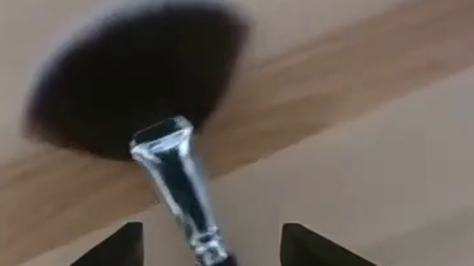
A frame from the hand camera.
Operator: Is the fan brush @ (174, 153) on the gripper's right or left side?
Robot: Left
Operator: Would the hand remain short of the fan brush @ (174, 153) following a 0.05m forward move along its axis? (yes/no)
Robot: No
